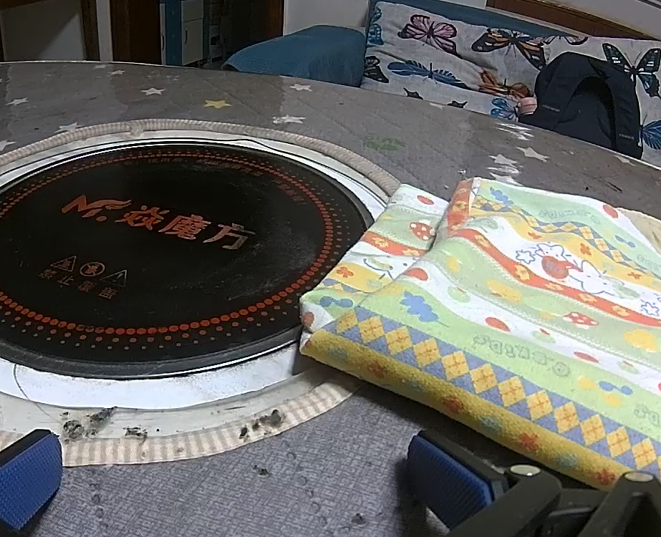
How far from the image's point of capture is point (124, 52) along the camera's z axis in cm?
211.2

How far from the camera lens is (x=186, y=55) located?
3.00 meters

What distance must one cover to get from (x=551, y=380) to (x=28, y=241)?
0.23 m

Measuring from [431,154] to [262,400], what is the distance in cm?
25.1

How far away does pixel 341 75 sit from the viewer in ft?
4.65

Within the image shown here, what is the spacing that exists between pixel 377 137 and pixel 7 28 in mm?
2601

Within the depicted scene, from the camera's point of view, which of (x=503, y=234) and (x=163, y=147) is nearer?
(x=503, y=234)

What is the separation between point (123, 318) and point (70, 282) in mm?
37

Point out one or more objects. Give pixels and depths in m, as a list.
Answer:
- black round cooktop [149, 257]: 0.224 m
- grey star-print table cover [218, 500]: 0.127 m
- dark backpack [586, 101]: 1.207 m

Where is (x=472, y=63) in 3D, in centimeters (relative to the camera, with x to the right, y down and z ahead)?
(44.4, -61.5, 149.2)

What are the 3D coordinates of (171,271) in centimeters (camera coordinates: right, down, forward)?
(-6.7, 0.1, 21.7)

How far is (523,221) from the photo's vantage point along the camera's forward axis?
0.756 feet

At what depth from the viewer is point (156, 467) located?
13.2 cm

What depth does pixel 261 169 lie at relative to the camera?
317mm

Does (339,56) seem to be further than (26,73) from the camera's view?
Yes

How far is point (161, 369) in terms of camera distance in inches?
6.63

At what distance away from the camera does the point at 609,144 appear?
121.1cm

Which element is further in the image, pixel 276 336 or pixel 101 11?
pixel 101 11
